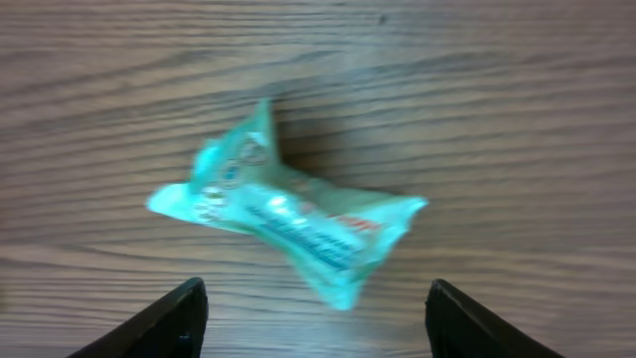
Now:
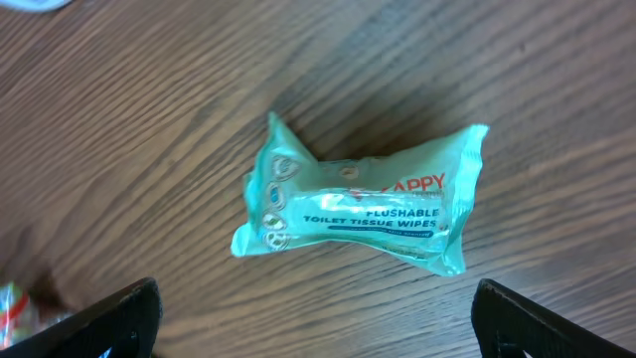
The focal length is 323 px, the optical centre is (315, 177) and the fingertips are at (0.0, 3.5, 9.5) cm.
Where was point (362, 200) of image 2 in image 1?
[306, 216]
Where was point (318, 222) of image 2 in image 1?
[256, 216]
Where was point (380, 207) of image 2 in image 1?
[317, 228]
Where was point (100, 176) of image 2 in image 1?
[28, 52]
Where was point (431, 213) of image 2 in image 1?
[354, 252]
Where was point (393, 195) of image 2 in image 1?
[333, 223]
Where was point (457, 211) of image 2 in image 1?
[370, 258]
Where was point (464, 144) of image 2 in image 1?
[406, 209]
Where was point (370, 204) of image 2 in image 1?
[311, 221]
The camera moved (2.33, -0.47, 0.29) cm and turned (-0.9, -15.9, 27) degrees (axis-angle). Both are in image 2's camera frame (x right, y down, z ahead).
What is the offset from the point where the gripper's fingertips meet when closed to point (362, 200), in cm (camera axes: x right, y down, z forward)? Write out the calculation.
In image 1: (306, 216)
Lens distortion: small
With the camera's turn undone = (306, 216) rotated by (0.9, 15.9, -27) degrees = (412, 191)
Shift in x = 412 − 362 = 50 px
Pixels from centre = 412 − 315 = 97 px
Depth = (focal length × move right − pixels from centre × move ahead) ÷ shift = (323 × 2.33 − 97 × 0.29) ÷ 50 = (752.59 − 28.13) ÷ 50 = 724.46 ÷ 50 = 14.5 cm
Right of the camera = (x − centre x) × depth ÷ focal length = (362 − 315) × 14.5 ÷ 323 = 2.1 cm
Down from the camera = (y − centre y) × depth ÷ focal length = (200 − 177) × 14.5 ÷ 323 = 1.0 cm
Offset = (right, down, depth) − fingertips = (2.1, 1.0, 14.5) − (0.0, 3.5, 9.5) = (2.1, -2.5, 5.0) cm
Would the fingertips close on that exact spot? no
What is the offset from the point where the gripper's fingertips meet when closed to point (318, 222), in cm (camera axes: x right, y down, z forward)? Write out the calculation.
In image 1: (256, 216)
Lens distortion: small
With the camera's turn undone = (256, 216) rotated by (0.9, 15.9, -27) degrees = (366, 212)
Shift in x = 366 − 318 = 48 px
Pixels from centre = 366 − 315 = 51 px
Depth = (focal length × move right − pixels from centre × move ahead) ÷ shift = (323 × 2.33 − 51 × 0.29) ÷ 48 = (752.59 − 14.79) ÷ 48 = 737.8 ÷ 48 = 15.4 cm
Right of the camera = (x − centre x) × depth ÷ focal length = (318 − 315) × 15.4 ÷ 323 = 0.1 cm
Down from the camera = (y − centre y) × depth ÷ focal length = (222 − 177) × 15.4 ÷ 323 = 2.1 cm
Offset = (right, down, depth) − fingertips = (0.1, 2.1, 15.4) − (0.0, 3.5, 9.5) = (0.1, -1.4, 5.9) cm
Would the fingertips close on that exact spot? no
